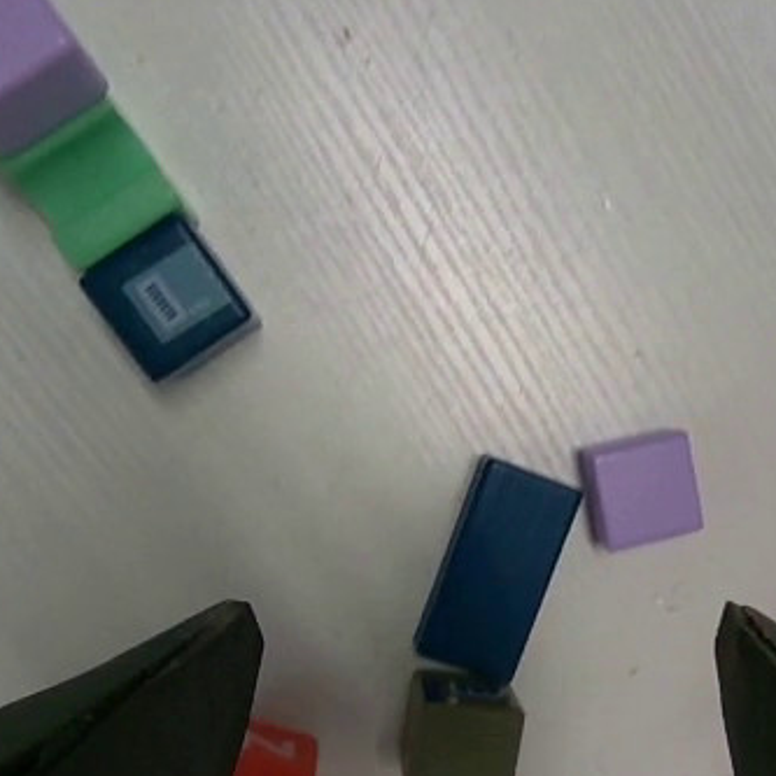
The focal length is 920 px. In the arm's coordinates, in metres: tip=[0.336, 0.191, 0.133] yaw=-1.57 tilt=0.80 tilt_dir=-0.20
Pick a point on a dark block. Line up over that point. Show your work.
Dark block: pixel (464, 725)
Spot straight below the gripper: (422, 536)
Error right in the picture ≈ 0.008 m
Error up in the picture ≈ -0.049 m
Picture right, in the arm's axes = (cos(yaw), sin(yaw)) = (cos(-1.57), sin(-1.57)) = (0.001, -1.000)
Picture up, in the arm's axes = (-sin(yaw), cos(yaw)) = (1.000, 0.001)
Move = error right * picture right + error up * picture up = 0.008 * (0.001, -1.000) + (-0.049) * (1.000, 0.001) = (-0.049, -0.008) m
Goal = tip + move = (0.336, 0.191) + (-0.049, -0.008) = (0.287, 0.183) m
Distance to move = sqrt((-0.049)^2 + (-0.008)^2) = 0.050 m
Lined up already (within 0.02 m)? 0.050 >= 0.02, so no
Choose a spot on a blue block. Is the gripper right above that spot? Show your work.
Blue block: pixel (516, 516)
Spot straight below the gripper: (422, 536)
Error right in the picture ≈ 0.025 m
Error up in the picture ≈ 0.007 m
Picture right, in the arm's axes = (cos(yaw), sin(yaw)) = (cos(-1.57), sin(-1.57)) = (0.001, -1.000)
Picture up, in the arm's axes = (-sin(yaw), cos(yaw)) = (1.000, 0.001)
Move = error right * picture right + error up * picture up = 0.025 * (0.001, -1.000) + 0.007 * (1.000, 0.001) = (0.007, -0.025) m
Goal = tip + move = (0.336, 0.191) + (0.007, -0.025) = (0.343, 0.166) m
Distance to move = sqrt(0.007^2 + (-0.025)^2) = 0.026 m
Lined up (within 0.02 m)? 0.026 >= 0.02, so no
